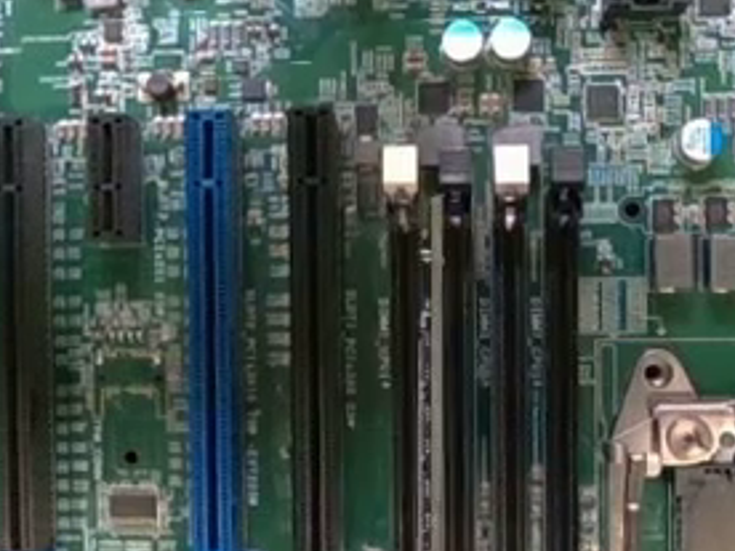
* **pixel (x=552, y=544) distance from lens:** 0.206 m
* **the motherboard near (x=142, y=459) distance from pixel (x=347, y=387):** 0.046 m
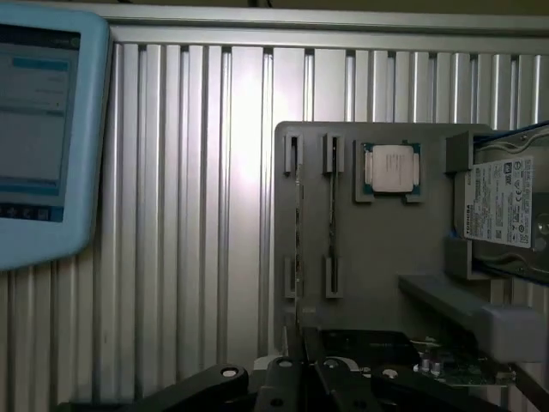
* **the square silver processor chip near (x=390, y=167) distance from lens:** 0.305 m
* **the ram near (x=298, y=249) distance from the square silver processor chip near (x=390, y=167):** 0.111 m
